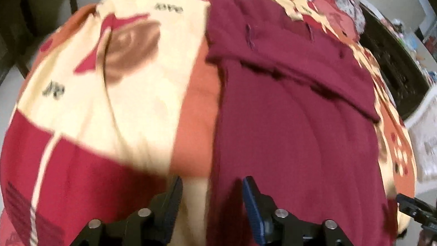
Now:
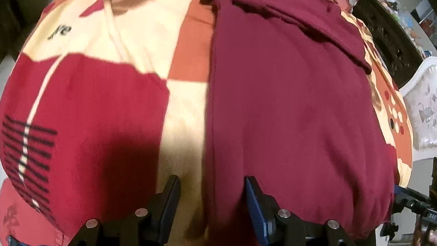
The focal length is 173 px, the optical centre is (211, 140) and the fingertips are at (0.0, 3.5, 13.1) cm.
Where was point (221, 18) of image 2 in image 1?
[229, 89]
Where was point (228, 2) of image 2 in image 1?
[237, 64]
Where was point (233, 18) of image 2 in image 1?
[241, 86]
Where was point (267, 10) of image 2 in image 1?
[279, 71]
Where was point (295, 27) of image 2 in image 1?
[307, 88]
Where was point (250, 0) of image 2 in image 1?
[261, 61]
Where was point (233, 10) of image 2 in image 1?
[242, 75]
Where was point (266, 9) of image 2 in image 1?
[277, 70]
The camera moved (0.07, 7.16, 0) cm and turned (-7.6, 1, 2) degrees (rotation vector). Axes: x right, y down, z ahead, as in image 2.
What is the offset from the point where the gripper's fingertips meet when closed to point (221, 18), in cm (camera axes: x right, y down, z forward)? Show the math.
Match in image 1: (229, 89)
Lens distortion: too large to triangulate
Depth ≈ 16.3 cm
Right of the camera ≈ 1.2 cm
Down from the camera ≈ -14.1 cm
From the fingertips = (right, down, depth) - fingertips = (1.2, -14.1, 16.3) - (0.0, 3.5, 13.1) = (1.2, -17.6, 3.2) cm
Between the fingers? no
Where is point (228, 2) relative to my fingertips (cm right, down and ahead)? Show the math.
Match in image 1: (237, 64)
Lens distortion: too large to triangulate
Depth ≈ 17.7 cm
Right of the camera ≈ 2.3 cm
Down from the camera ≈ -18.5 cm
From the fingertips = (right, down, depth) - fingertips = (2.3, -18.5, 17.7) - (0.0, 3.5, 13.1) = (2.3, -22.0, 4.6) cm
Between the fingers? no
